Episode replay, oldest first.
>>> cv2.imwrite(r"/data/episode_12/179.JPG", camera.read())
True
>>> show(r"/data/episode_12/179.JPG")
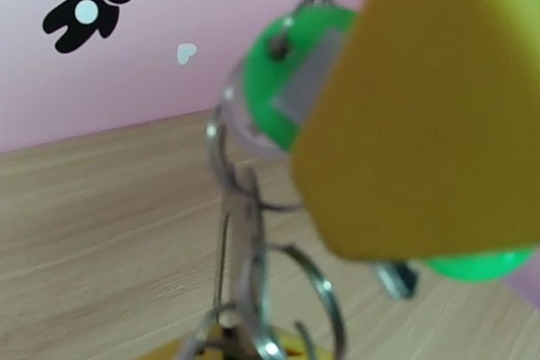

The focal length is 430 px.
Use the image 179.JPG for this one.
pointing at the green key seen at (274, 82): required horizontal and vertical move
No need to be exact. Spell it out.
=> right by three millimetres, up by sixty-three millimetres
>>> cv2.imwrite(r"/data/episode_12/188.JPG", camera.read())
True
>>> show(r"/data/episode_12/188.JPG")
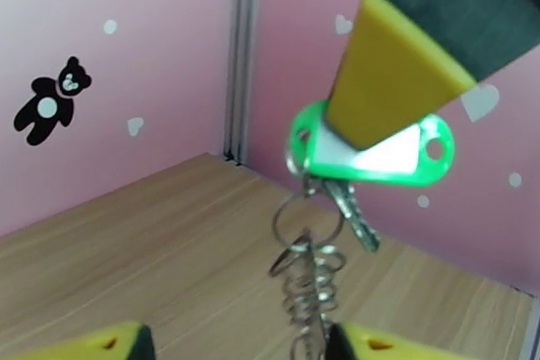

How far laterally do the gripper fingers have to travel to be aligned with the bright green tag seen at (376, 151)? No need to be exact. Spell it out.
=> right by thirty-six millimetres
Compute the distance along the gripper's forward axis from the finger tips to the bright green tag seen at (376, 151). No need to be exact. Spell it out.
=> forty-one millimetres
